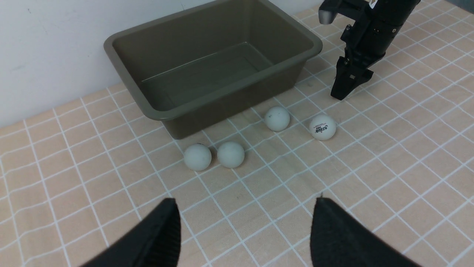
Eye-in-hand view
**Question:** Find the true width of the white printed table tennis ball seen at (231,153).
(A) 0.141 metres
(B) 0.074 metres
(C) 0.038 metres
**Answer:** C

